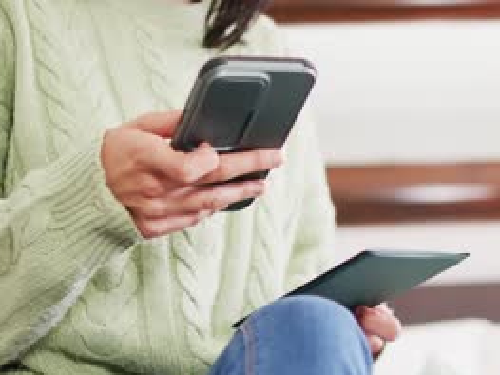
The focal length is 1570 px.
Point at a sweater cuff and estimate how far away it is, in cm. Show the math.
Pixel: (88, 198)
Edge pixels: (59, 160), (124, 246)
Span in the image = sqrt((124 - 59)**2 + (246 - 160)**2) = 108 px
True span ~ 9.6 cm
Distance = focal length * true span / span in the image = 1570 * 9.6 / 108 = 139.6 cm
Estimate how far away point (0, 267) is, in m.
1.440
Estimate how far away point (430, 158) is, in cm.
283.3
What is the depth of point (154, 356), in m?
1.551
